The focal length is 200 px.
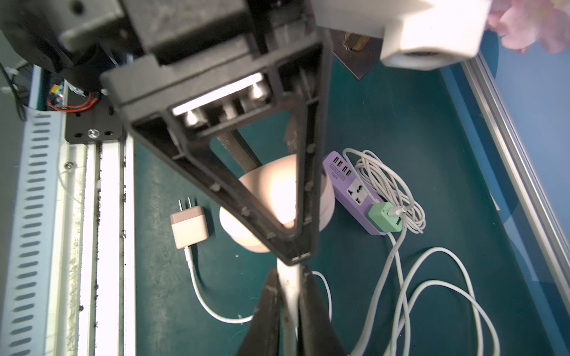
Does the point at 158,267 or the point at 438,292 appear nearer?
the point at 158,267

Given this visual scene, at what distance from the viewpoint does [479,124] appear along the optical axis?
0.487 m

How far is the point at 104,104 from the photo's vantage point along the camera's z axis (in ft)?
1.024

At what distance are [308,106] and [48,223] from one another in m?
0.387

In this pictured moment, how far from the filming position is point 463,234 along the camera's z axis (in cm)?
42.2

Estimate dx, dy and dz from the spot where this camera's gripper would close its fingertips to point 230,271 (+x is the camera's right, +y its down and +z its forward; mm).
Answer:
(-83, 96, 206)

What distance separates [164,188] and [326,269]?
0.945ft

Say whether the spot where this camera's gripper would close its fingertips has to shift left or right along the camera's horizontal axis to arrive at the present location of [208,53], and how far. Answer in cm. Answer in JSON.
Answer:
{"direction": "left", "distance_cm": 2.4}

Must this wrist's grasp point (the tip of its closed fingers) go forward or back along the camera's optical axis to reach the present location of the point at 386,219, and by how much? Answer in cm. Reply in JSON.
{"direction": "forward", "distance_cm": 21.0}

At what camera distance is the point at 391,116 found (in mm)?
462

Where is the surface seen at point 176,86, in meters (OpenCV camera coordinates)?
(-0.033, -0.023, 0.061)

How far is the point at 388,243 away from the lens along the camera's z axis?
374 millimetres

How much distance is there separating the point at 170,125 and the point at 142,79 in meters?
0.014

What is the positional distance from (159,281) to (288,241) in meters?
0.281

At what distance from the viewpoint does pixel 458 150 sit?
48.7cm

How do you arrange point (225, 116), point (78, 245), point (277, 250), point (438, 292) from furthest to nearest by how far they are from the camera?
point (438, 292) → point (78, 245) → point (277, 250) → point (225, 116)

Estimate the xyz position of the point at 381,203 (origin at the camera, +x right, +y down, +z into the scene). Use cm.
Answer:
(15.7, 5.7, 32.6)

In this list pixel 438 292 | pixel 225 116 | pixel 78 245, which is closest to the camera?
pixel 225 116

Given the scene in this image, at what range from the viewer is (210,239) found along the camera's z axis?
306 mm

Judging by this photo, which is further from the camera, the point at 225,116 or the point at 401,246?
the point at 401,246

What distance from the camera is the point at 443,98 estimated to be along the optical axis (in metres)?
0.522

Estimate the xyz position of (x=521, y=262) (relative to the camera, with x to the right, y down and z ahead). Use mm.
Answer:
(515, 198, 436)

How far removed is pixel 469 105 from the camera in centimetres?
50.3

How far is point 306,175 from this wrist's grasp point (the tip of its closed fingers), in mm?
49

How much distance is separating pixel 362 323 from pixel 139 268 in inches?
13.70

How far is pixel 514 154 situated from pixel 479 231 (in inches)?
6.56

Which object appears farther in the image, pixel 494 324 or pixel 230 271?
pixel 494 324
